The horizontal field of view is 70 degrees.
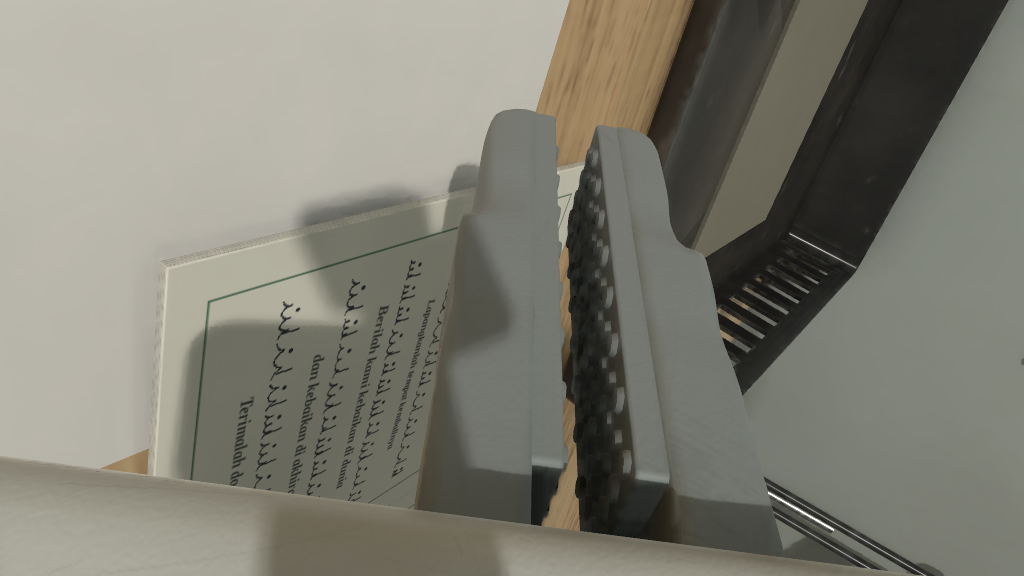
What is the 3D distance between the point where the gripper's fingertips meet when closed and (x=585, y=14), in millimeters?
81

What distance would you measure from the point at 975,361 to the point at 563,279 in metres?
0.455

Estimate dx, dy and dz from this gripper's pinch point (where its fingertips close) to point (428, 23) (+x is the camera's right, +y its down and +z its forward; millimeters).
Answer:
(-28, -26, 17)

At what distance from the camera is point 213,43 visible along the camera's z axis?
0.122 meters

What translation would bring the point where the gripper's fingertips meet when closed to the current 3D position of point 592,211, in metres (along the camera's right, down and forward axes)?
(0.003, 0.020, -0.033)

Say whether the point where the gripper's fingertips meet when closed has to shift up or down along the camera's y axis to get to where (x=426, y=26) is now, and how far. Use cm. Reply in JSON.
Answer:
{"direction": "up", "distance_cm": 2.5}

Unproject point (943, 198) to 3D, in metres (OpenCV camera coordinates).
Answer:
(0.331, -0.069, 0.561)

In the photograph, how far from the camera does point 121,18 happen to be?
0.109 m

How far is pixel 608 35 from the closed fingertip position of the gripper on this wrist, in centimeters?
9.6

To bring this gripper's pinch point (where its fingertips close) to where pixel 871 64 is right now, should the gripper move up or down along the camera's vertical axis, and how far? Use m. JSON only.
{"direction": "up", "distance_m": 0.129}

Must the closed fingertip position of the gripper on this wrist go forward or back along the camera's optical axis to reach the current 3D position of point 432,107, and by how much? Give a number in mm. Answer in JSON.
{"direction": "forward", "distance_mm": 32}

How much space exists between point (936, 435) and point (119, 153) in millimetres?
664

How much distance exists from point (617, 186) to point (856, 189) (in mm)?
515

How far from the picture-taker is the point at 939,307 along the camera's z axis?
0.584 metres

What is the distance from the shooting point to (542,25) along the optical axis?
0.636 ft

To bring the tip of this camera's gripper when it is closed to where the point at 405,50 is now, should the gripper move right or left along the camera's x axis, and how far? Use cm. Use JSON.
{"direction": "left", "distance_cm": 3.2}

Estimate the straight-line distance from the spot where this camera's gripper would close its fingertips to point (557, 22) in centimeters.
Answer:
6.9

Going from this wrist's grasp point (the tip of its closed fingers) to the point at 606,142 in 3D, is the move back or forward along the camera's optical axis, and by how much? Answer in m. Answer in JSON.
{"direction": "back", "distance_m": 0.025}

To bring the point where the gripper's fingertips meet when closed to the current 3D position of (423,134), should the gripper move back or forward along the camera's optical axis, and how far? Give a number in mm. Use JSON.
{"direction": "forward", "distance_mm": 35}

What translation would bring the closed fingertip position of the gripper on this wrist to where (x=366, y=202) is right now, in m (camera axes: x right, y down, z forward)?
(-0.044, 0.011, 0.030)
